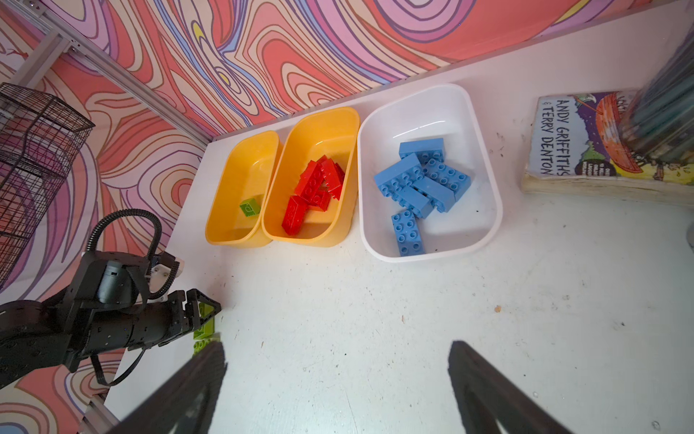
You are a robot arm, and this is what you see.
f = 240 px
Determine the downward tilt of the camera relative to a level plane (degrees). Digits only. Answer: 54
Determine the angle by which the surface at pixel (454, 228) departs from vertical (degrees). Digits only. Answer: 89
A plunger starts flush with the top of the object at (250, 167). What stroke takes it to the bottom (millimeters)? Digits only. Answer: 62
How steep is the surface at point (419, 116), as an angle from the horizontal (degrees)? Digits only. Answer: 80
